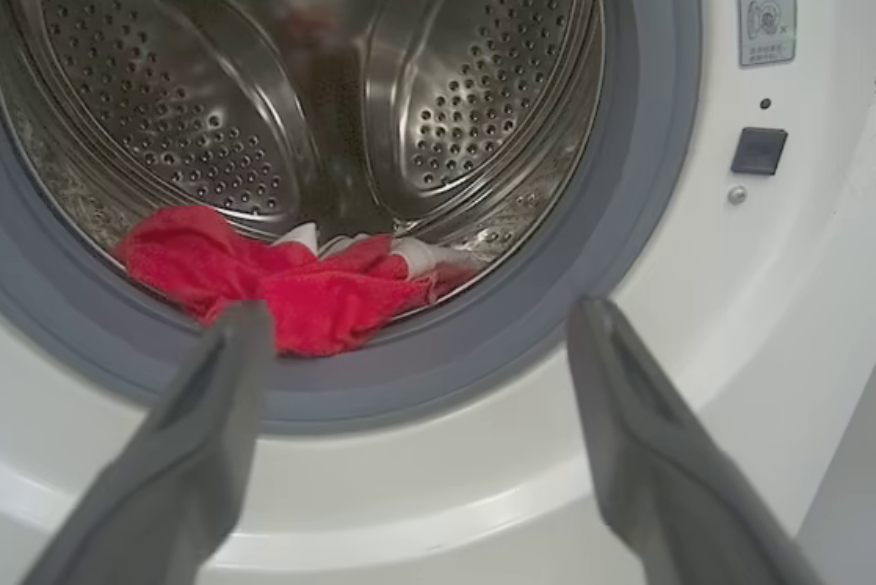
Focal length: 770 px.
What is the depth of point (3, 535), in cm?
37.4
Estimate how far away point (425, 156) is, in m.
0.707
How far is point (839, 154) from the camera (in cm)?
34.1
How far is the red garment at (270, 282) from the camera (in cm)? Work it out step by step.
Actual size ≈ 17.0 cm
Edge pixels: (118, 258), (413, 306)
Size in pixels = sqrt((413 - 118)^2 + (306 - 258)^2) = 299 px
Depth = focal length * actual size / size in pixels = 770 * 17.0 / 299 = 43.8 cm
